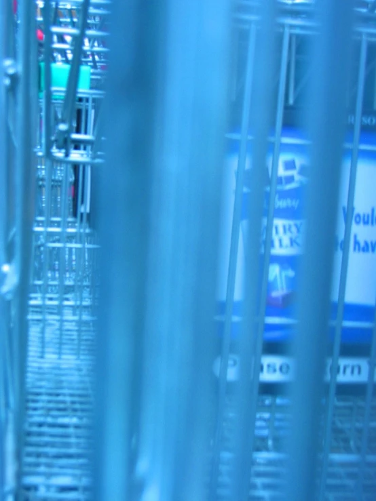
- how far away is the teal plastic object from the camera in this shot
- 61.7 inches.
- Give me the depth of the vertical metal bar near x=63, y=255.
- 74.3 inches.
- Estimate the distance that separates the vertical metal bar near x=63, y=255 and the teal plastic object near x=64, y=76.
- 16.7 inches.
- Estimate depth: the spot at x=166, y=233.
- 34.5 inches.
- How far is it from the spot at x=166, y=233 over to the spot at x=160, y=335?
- 3.5 inches.
